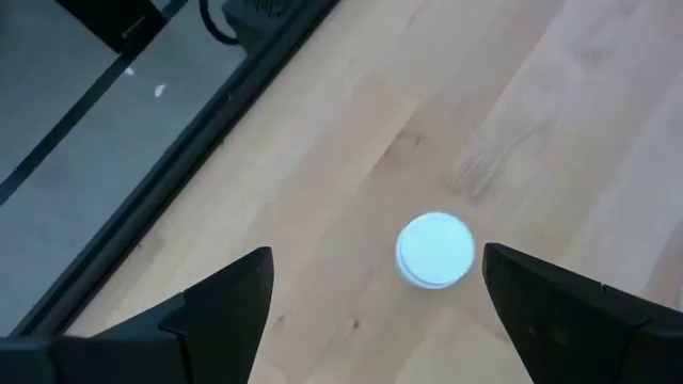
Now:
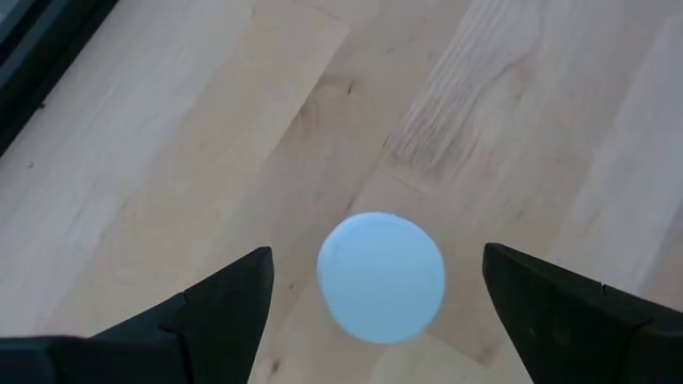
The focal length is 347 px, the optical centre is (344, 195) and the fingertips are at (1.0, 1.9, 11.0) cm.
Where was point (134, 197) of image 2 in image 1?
[270, 205]
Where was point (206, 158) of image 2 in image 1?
[318, 182]
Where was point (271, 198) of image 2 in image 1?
[362, 209]
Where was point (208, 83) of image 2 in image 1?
[321, 135]
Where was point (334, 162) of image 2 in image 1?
[406, 188]
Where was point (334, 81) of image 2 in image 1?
[406, 136]
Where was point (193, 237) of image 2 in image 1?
[307, 231]
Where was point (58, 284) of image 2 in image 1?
[220, 256]
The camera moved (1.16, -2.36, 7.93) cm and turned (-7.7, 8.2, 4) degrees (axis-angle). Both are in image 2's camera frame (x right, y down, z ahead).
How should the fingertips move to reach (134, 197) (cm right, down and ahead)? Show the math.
In image 1: (270, 205)
Lens distortion: small
With the camera's turn undone = (270, 205) rotated by (7.7, -8.2, -4) degrees = (215, 165)
Disparity in x = 215 - 134 = 81 px
Pixels from centre = 215 - 344 = -129 px
Depth = (focal length × move right - pixels from centre × move ahead) / disparity = (347 × 1.16 - (-129) × 7.93) / 81 = (402.52 - (-1022.97)) / 81 = 1425.49 / 81 = 17.6 cm
Right of the camera = (x - centre x) × depth / focal length = (134 - 344) × 17.6 / 347 = -10.7 cm
Down from the camera = (y - centre y) × depth / focal length = (197 - 195) × 17.6 / 347 = 0.1 cm
From the fingertips = (right, down, depth) - fingertips = (-10.7, 0.1, 17.6) - (1.0, 1.9, 11.0) = (-11.7, -1.8, 6.6) cm
Between the fingers? no
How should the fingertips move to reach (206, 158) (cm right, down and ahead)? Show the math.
In image 1: (318, 182)
Lens distortion: small
With the camera's turn undone = (318, 182) rotated by (7.7, -8.2, -4) degrees = (264, 138)
Disparity in x = 264 - 206 = 58 px
Pixels from centre = 264 - 344 = -80 px
Depth = (focal length × move right - pixels from centre × move ahead) / disparity = (347 × 1.16 - (-80) × 7.93) / 58 = (402.52 - (-634.4)) / 58 = 1036.92 / 58 = 17.9 cm
Right of the camera = (x - centre x) × depth / focal length = (206 - 344) × 17.9 / 347 = -7.1 cm
Down from the camera = (y - centre y) × depth / focal length = (158 - 195) × 17.9 / 347 = -1.9 cm
From the fingertips = (right, down, depth) - fingertips = (-7.1, -1.9, 17.9) - (1.0, 1.9, 11.0) = (-8.1, -3.8, 6.9) cm
Between the fingers? no
